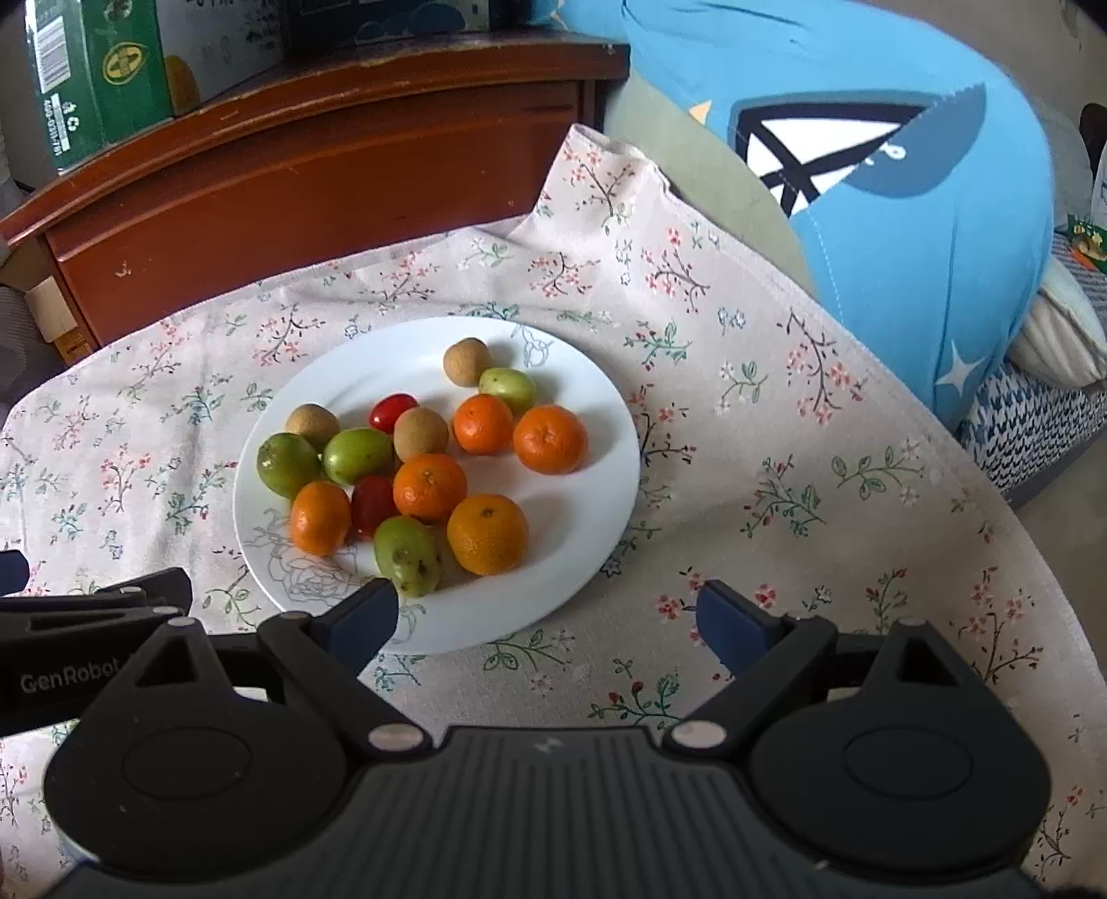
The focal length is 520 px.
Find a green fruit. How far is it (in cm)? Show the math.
Location: (409, 545)
Edges: (406, 517), (408, 598)
Span in the image = sqrt((408 - 406)^2 + (598 - 517)^2) = 81 px
Physical span: about 3.3 cm
Distance from the camera = focal length * physical span / span in the image = 520 * 3.3 / 81 = 21.2 cm
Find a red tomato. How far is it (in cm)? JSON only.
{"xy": [373, 504], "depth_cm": 21.9}
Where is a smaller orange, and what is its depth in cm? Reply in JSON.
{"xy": [319, 517], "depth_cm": 20.2}
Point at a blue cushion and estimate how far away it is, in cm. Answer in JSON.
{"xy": [899, 207], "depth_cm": 14.4}
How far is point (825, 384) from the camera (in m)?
0.21
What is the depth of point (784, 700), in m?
0.06
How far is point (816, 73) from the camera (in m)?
0.15
